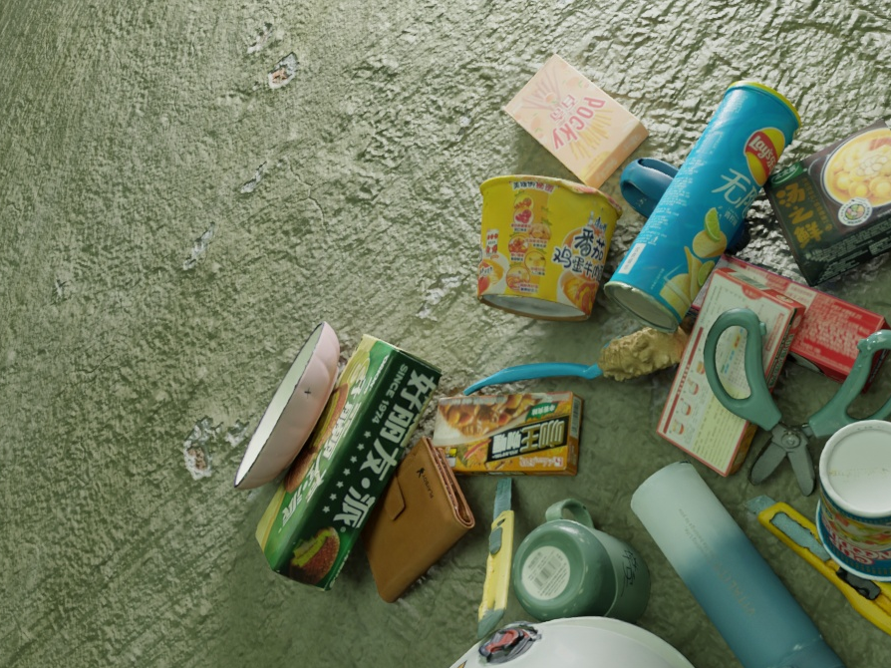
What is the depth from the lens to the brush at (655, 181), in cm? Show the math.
Edges: (625, 167), (741, 250)
Real size parallel to the image plane ≈ 13.2 cm
Size in pixels = √((741 - 625)² + (250 - 167)²) = 143 px
Focal length ≈ 910 px
Distance = focal length × real size / size in pixels = 910 × 13.2 / 143 = 84.0 cm
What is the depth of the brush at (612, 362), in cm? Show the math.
Edges: (463, 394), (685, 330)
Real size parallel to the image plane ≈ 21.4 cm
Size in pixels = √((685 - 463)² + (394 - 330)²) = 231 px
Distance = focal length × real size / size in pixels = 910 × 21.4 / 231 = 84.3 cm
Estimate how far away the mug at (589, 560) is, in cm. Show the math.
Edges: (511, 576), (650, 576)
Real size parallel to the image plane ≈ 11.5 cm
Size in pixels = 650 - 511 = 139 px
Distance = focal length × real size / size in pixels = 910 × 11.5 / 139 = 75.3 cm
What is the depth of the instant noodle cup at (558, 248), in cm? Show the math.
Edges: (481, 212), (622, 212)
Real size parallel to the image plane ≈ 13.3 cm
Size in pixels = 622 - 481 = 141 px
Distance = focal length × real size / size in pixels = 910 × 13.3 / 141 = 85.8 cm
